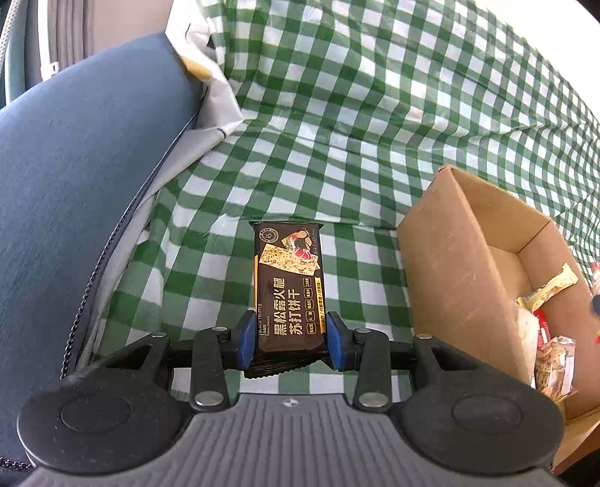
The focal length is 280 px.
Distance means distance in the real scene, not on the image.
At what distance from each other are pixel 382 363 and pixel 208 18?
1.626 ft

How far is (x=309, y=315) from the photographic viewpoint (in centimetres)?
14.9

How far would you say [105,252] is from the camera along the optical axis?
0.223 metres

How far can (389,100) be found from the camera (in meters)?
0.446

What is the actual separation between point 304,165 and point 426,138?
28.7 centimetres

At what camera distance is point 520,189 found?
500 millimetres

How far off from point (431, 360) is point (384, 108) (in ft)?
1.680

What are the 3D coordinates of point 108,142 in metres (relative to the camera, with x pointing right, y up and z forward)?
(-0.164, 0.096, 0.195)

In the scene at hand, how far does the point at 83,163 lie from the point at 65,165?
2.0 cm

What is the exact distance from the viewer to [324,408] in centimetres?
5.8

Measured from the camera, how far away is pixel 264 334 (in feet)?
0.460

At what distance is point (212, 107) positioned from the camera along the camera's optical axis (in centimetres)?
36.6

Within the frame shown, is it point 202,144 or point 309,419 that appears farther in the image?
point 202,144

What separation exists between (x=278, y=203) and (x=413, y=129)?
13.19 inches

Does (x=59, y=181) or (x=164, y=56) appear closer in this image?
(x=59, y=181)

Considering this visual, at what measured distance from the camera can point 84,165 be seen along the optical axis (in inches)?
6.60

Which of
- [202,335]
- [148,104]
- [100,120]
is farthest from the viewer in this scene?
[148,104]

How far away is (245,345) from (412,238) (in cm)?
30.6

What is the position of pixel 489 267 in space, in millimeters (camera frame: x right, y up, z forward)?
(171, -14, 199)

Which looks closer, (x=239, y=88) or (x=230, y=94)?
(x=230, y=94)

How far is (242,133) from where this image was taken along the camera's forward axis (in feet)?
1.434

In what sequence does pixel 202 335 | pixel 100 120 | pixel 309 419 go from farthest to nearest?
pixel 100 120
pixel 202 335
pixel 309 419

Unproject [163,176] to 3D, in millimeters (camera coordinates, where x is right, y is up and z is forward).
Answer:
(-160, 91, 309)
